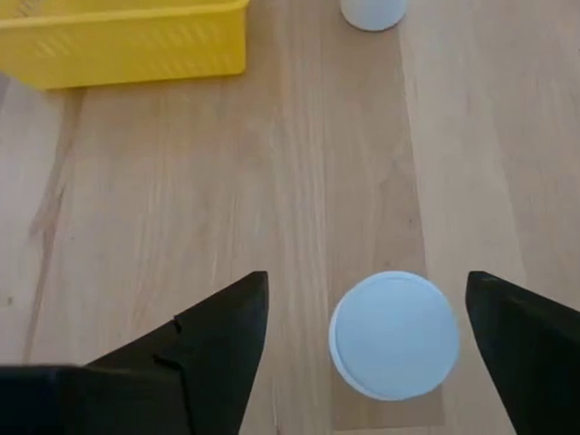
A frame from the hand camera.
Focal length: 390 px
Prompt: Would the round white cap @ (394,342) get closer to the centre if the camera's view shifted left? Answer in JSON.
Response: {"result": "no"}

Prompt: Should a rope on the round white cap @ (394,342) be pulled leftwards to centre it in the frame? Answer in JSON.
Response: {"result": "yes"}

